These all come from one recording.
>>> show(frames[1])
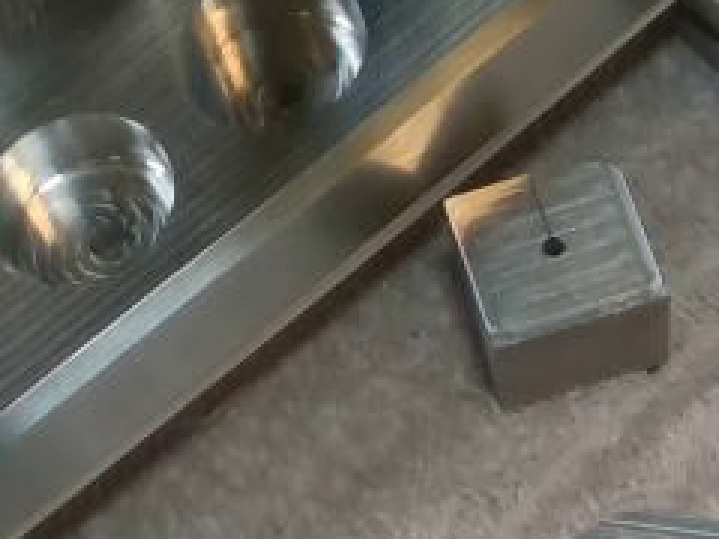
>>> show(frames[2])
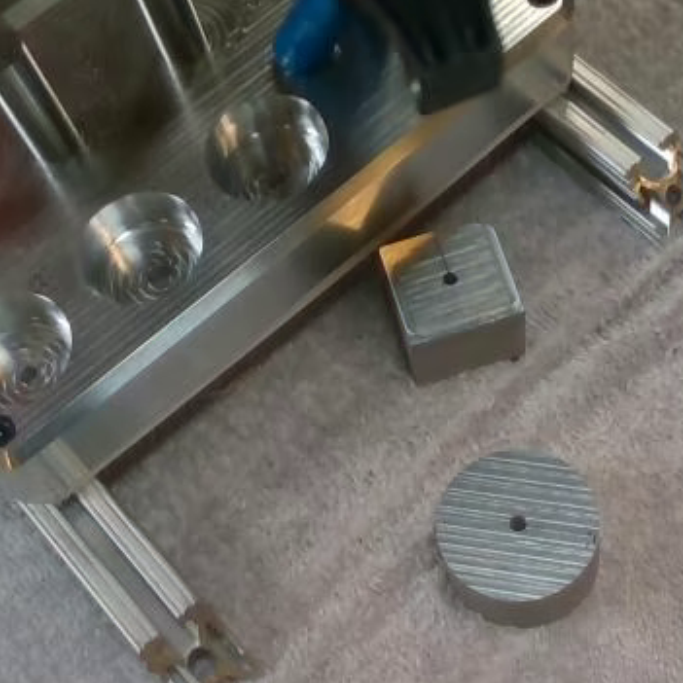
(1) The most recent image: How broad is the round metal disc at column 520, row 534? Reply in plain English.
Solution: To grasp the round metal disc at column 520, row 534, the gripper must open about 47mm.
